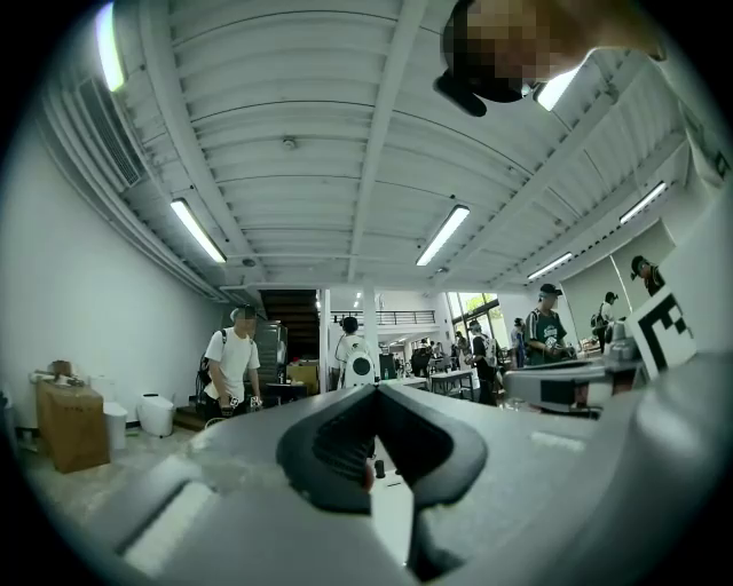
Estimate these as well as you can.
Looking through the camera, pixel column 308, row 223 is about 2.147 meters away.
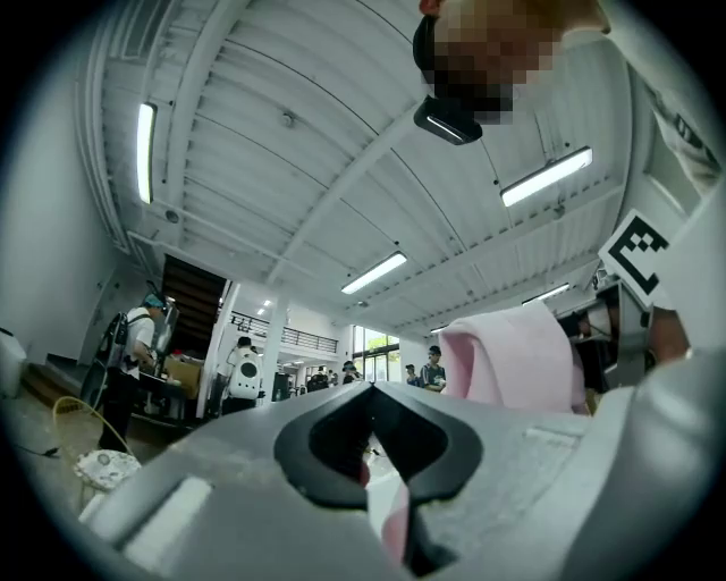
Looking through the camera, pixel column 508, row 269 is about 2.778 meters away.
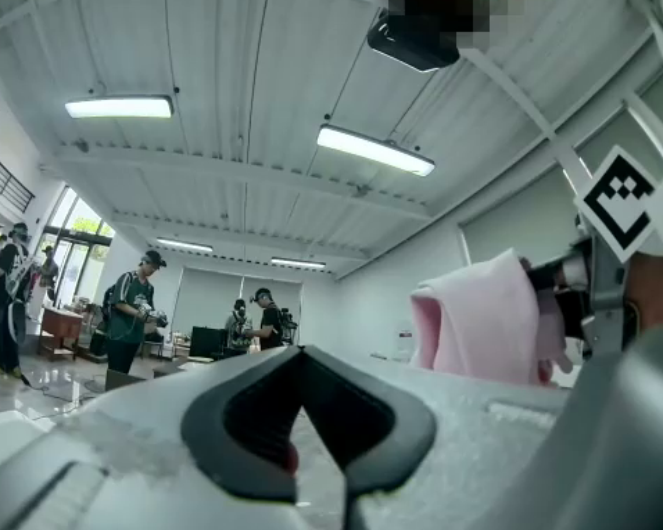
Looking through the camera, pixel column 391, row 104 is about 1.573 meters away.
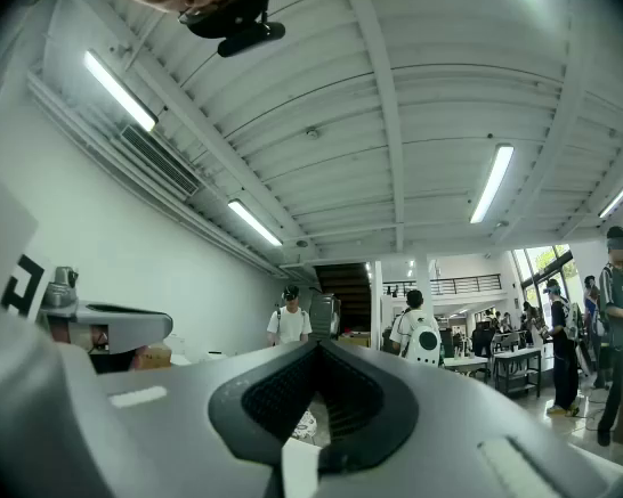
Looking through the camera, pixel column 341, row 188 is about 2.199 meters away.
